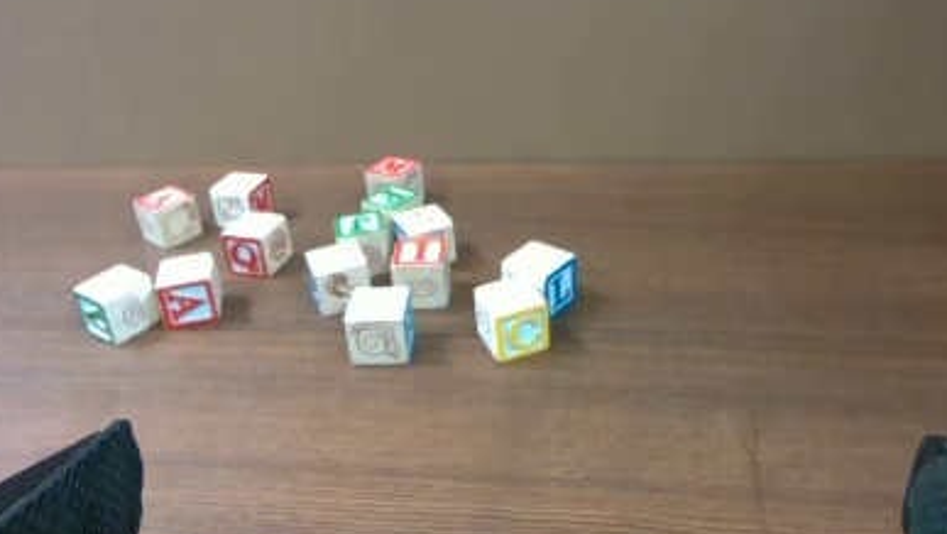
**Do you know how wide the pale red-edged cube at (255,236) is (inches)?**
1.6

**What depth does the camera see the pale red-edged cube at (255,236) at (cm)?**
48.7

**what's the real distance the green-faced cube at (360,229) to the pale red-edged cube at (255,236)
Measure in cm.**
6.6

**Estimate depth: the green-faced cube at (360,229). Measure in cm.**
48.5

